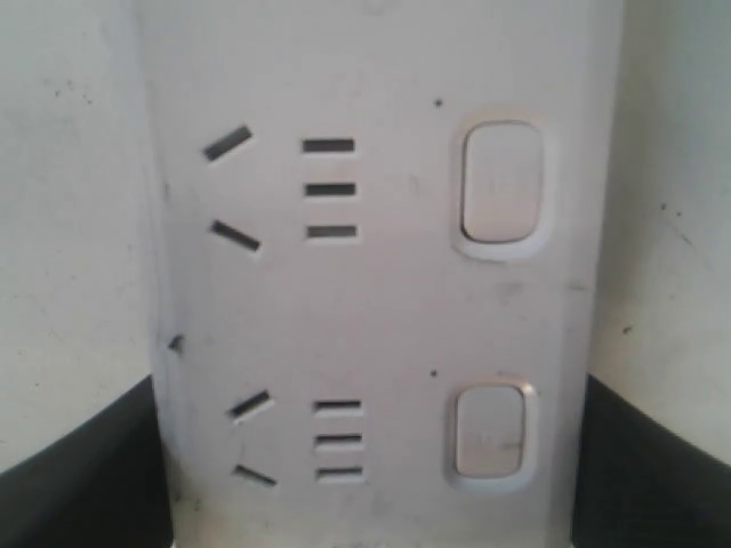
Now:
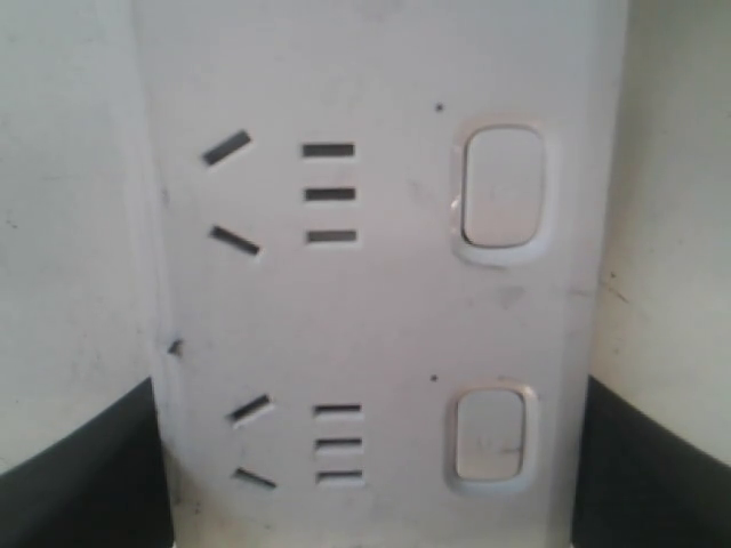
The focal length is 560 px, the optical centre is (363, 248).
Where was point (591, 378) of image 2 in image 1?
on the gripper
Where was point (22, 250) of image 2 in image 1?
[106, 135]
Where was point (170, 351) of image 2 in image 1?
moved
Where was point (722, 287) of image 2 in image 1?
out of view
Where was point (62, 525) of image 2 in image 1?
on the gripper
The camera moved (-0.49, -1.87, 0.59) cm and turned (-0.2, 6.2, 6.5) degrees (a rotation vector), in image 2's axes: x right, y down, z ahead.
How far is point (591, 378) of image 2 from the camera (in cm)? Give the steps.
Same point in image 1: it moves with the camera, so can't triangulate
Estimated depth ≈ 10.4 cm
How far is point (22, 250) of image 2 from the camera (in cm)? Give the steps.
Same point in image 1: (106, 135)
Lens distortion: small
Corrected for the turn = (106, 135) rotated by (0.2, -6.2, -6.5) degrees = (16, 161)
Parallax in y = 161 − 250 = -89 px
Pixels from centre = 161 − 248 = -87 px
Depth = (focal length × move down − pixels from centre × move ahead) ÷ parallax = (560 × (-1.87) − (-87) × 0.59) ÷ (-89) = (-1047.2 − (-51.33)) ÷ (-89) = -995.87 ÷ (-89) = 11.2 cm
